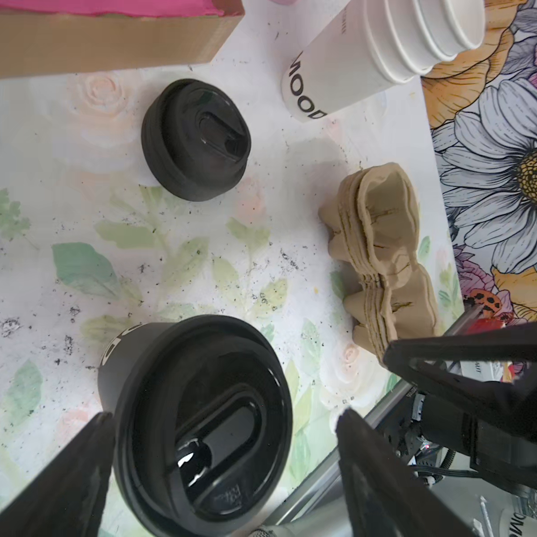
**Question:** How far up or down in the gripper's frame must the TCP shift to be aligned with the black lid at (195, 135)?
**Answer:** up 2.5 in

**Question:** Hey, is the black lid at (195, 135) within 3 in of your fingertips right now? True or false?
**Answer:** false

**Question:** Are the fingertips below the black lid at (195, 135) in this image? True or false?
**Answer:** true

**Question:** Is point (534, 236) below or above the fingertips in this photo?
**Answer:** above

